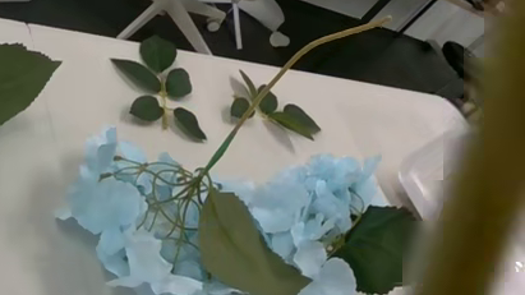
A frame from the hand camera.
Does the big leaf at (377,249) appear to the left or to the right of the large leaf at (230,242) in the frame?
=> right
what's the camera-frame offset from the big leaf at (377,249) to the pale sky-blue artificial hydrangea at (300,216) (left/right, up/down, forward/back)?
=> 0.055 metres left, 0.018 metres up and 0.038 metres forward
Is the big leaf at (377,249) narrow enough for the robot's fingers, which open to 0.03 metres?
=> no
